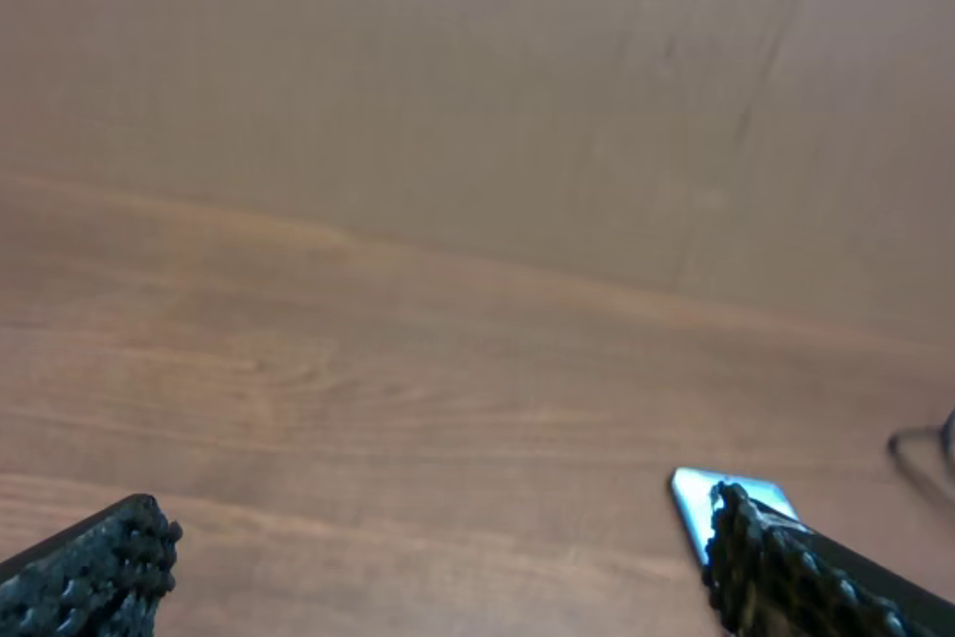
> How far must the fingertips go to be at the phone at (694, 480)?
32 centimetres
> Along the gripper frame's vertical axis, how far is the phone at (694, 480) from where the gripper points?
down 18 centimetres
